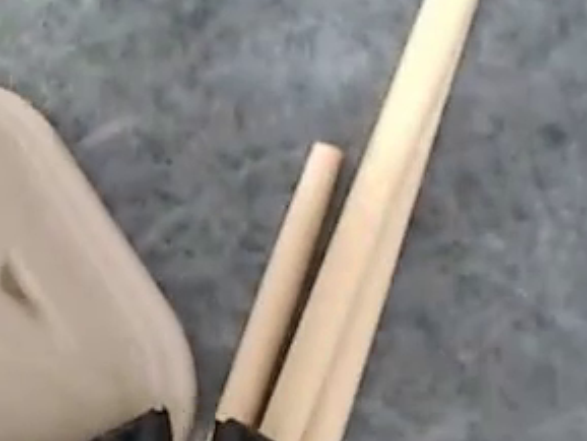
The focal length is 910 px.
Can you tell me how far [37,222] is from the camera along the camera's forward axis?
12.4 centimetres

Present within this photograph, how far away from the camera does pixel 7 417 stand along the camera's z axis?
99 mm

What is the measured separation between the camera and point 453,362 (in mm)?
125

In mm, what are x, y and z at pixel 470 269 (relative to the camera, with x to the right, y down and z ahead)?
(24, 7, 126)

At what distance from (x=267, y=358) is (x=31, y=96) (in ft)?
0.20

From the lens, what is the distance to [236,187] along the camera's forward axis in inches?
5.39

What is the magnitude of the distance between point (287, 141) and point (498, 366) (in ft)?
0.14

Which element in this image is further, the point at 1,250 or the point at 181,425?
the point at 181,425

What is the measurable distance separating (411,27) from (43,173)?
0.06 metres

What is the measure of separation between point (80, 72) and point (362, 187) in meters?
0.05

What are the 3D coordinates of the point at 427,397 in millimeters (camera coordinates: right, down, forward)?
(18, 24, 125)

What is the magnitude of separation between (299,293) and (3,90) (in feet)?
0.19

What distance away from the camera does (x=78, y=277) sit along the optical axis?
125mm

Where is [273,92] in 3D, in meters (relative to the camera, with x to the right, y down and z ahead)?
(-0.003, -0.019, 0.139)

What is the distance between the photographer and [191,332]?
0.14 meters

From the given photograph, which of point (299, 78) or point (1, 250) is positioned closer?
point (1, 250)

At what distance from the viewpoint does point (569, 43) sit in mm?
127

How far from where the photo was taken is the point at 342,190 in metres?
0.13

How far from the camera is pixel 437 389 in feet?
0.41

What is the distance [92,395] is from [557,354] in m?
0.06
